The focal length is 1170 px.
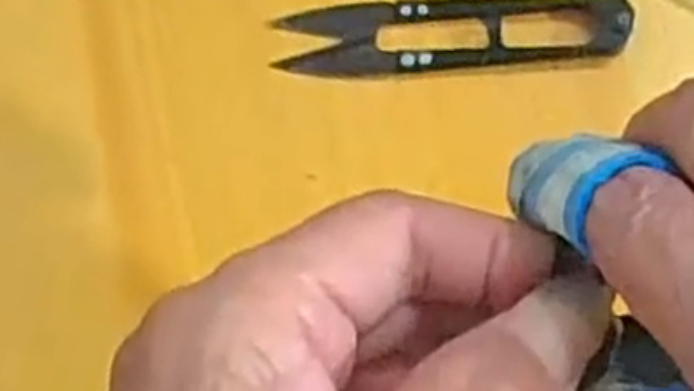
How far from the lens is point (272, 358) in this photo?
17.4 centimetres

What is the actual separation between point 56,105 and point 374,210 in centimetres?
17.2

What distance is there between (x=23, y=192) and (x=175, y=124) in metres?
0.047

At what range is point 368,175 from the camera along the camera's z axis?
333 mm

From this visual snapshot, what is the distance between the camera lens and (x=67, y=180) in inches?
13.40

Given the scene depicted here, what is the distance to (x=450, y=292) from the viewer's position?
20.6cm

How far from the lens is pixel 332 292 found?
187 millimetres

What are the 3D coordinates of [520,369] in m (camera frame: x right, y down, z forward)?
(0.027, 0.027, 0.184)

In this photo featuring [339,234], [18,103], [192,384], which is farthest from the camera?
[18,103]

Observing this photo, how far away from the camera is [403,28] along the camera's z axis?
1.122ft

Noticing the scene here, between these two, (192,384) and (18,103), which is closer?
(192,384)

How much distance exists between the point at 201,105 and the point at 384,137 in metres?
0.054

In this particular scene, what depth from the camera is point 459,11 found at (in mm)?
343

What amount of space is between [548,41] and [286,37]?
0.077 metres

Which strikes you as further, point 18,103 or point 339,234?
point 18,103

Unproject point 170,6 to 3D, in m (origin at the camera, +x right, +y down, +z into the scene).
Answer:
(-0.052, -0.056, 0.349)

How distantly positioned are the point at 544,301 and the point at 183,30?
18.3 centimetres

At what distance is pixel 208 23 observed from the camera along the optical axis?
1.136ft

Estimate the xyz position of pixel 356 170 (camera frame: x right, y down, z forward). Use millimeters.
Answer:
(3, -7, 333)

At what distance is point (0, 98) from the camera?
0.346 m

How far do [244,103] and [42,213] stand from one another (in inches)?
2.55

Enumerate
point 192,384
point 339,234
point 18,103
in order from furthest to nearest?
1. point 18,103
2. point 339,234
3. point 192,384
